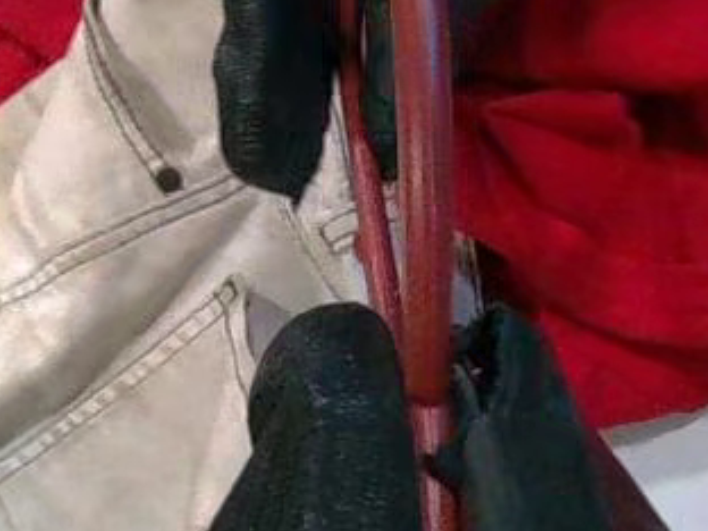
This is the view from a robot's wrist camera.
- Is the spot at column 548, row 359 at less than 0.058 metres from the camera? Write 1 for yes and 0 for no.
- 0
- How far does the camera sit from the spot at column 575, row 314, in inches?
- 9.5 inches
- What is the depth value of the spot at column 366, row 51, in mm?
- 130 millimetres
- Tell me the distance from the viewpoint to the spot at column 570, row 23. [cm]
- 27.0 centimetres
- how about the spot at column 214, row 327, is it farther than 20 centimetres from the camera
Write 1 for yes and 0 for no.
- 1
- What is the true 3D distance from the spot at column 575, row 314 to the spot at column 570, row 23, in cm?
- 8.8 centimetres
